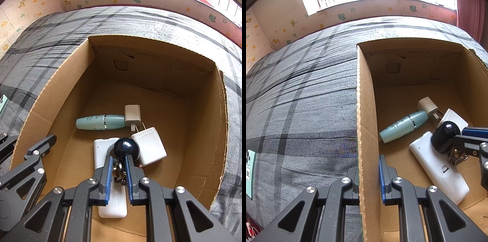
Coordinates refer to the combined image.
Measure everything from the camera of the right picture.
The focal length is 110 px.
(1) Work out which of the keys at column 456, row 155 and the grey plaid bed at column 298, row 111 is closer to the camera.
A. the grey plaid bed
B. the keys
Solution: B
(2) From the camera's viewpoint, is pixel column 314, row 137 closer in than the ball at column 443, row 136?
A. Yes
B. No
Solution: B
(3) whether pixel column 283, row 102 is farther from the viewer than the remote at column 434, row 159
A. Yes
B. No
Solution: A
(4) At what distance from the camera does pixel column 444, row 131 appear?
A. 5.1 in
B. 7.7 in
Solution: A
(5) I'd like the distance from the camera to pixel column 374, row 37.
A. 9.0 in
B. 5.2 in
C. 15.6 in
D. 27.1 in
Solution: C
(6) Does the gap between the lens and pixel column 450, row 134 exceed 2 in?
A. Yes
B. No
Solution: A
